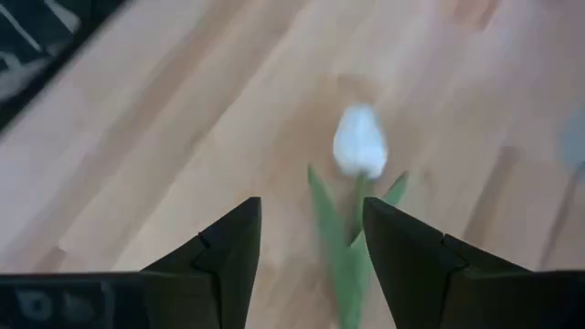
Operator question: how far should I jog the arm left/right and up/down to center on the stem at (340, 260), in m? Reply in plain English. 0.020 meters right and 0.066 meters down to line up with the stem at (340, 260).
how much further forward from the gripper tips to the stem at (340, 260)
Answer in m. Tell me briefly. Around 0.055 meters forward.
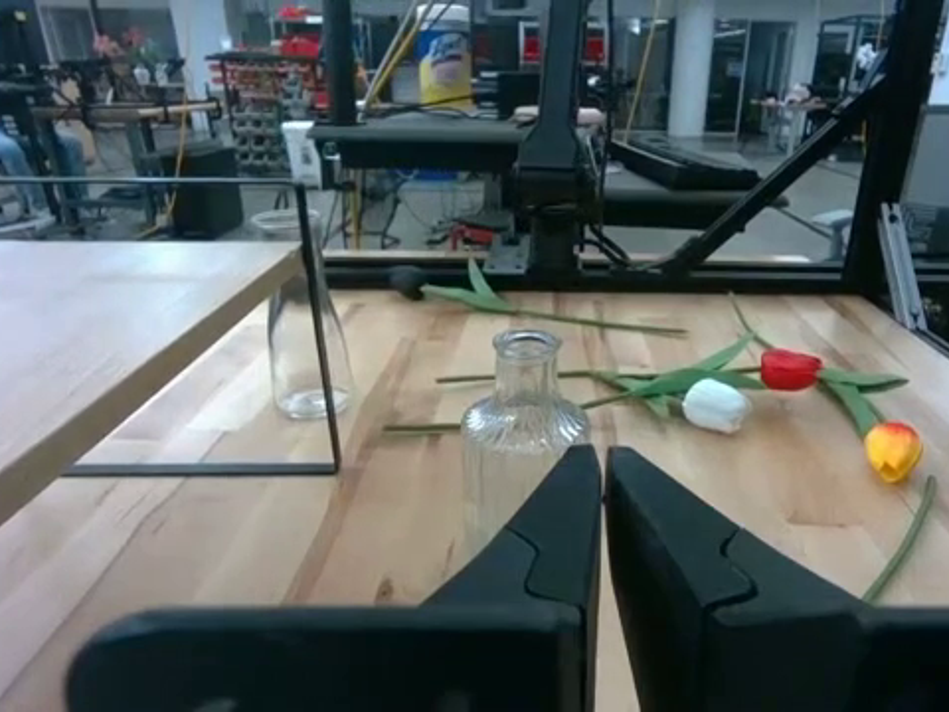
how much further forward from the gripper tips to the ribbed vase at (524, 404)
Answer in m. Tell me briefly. Around 0.153 meters forward.
